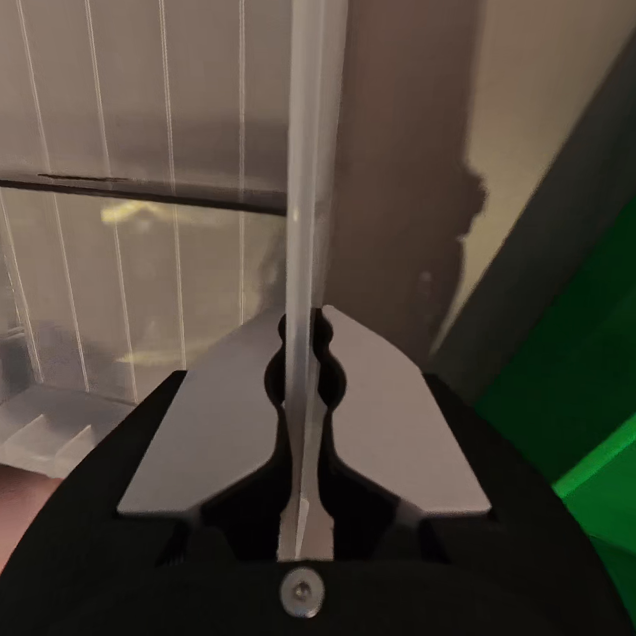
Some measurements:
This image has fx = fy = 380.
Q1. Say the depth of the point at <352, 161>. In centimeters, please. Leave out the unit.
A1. 17.2

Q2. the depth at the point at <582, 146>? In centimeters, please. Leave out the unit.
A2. 14.7

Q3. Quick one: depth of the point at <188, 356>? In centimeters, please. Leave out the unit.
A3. 23.8

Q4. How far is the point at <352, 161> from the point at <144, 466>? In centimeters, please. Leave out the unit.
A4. 15.0

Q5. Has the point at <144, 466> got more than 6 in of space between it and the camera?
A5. no

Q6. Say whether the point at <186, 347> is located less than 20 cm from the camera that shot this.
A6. no

